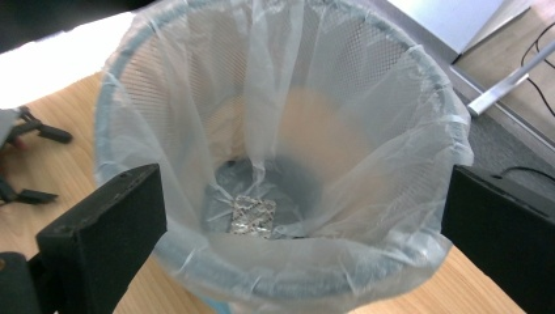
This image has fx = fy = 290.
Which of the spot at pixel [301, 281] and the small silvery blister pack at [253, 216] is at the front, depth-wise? For the spot at pixel [301, 281] versus the small silvery blister pack at [253, 216], closer to the camera is the spot at pixel [301, 281].
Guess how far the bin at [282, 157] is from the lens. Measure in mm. The depth at the bin at [282, 157] is 399 millimeters.
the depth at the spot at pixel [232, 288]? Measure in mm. By my estimate, the spot at pixel [232, 288] is 128 millimeters from the camera.
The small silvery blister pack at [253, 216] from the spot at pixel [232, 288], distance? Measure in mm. The small silvery blister pack at [253, 216] and the spot at pixel [232, 288] sit about 275 millimeters from each other.
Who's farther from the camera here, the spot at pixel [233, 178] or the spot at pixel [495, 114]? Of the two, the spot at pixel [233, 178] and the spot at pixel [495, 114], the farther is the spot at pixel [495, 114].
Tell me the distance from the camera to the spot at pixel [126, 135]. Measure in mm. By my estimate, the spot at pixel [126, 135] is 171 millimeters from the camera.
